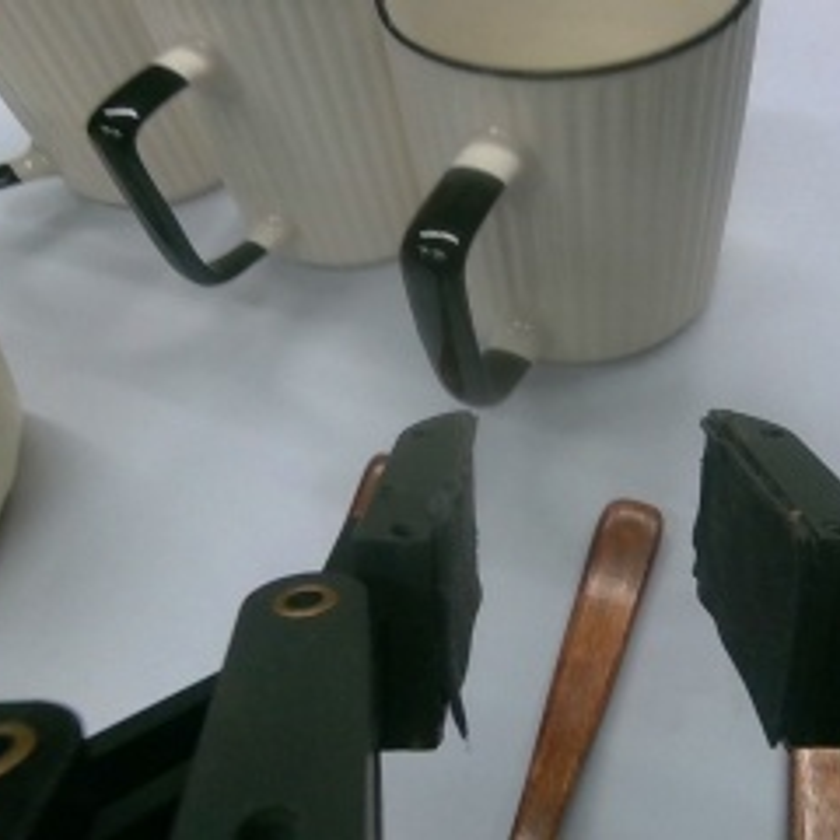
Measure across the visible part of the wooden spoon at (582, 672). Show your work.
Real size ≈ 1.3 cm
Edge pixels: (556, 664), (613, 682)
Size in pixels = √((613 - 556)² + (682 - 664)²) = 60 px
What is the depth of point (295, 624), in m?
0.066
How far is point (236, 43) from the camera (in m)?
0.186
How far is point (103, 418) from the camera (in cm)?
23.1
